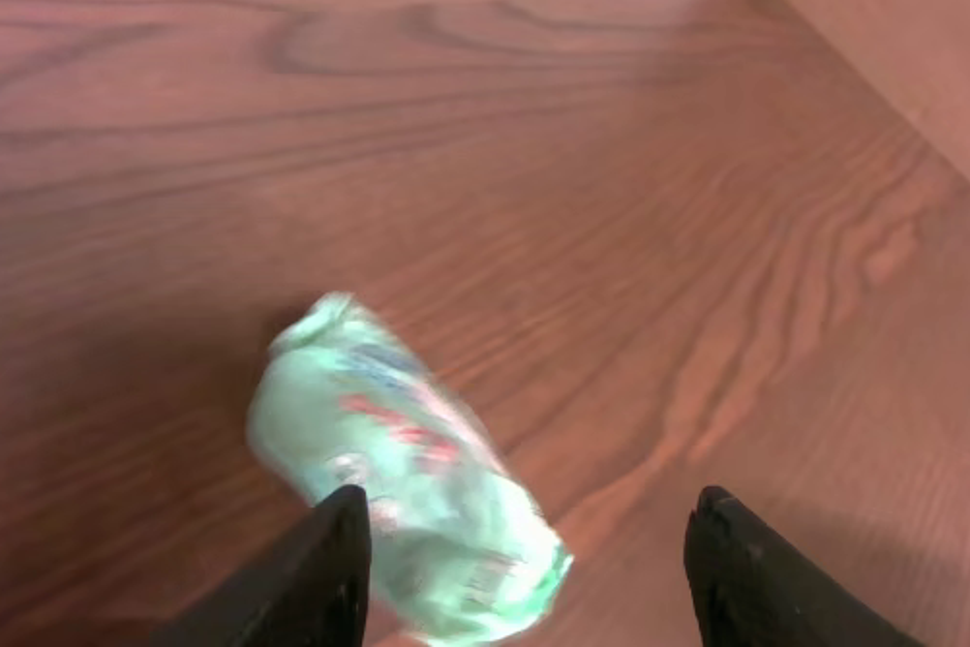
Does aligning the hand with the pale green packet seen at (x=359, y=423) involve moving right?
Answer:
No
Give me the range from the camera to the pale green packet seen at (x=359, y=423). (Unit: cm) Tell me briefly.
Answer:
Around 16.9 centimetres.
